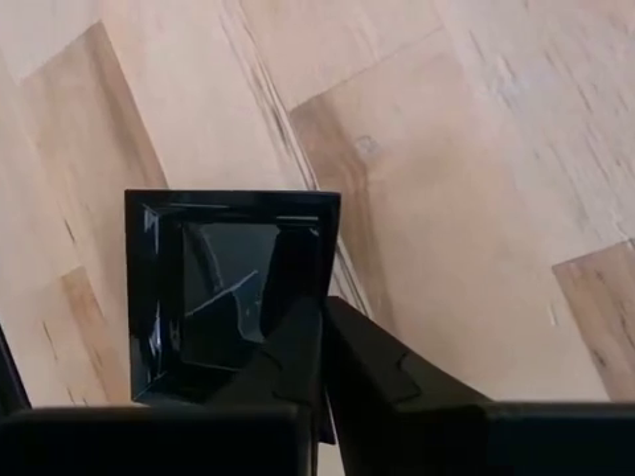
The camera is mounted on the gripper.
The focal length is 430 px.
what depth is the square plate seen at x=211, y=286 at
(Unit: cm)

11.8

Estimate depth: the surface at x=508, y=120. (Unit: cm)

10.5

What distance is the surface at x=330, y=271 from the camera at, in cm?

11.0

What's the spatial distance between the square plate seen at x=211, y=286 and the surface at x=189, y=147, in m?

0.043

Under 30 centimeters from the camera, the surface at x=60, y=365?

Yes.

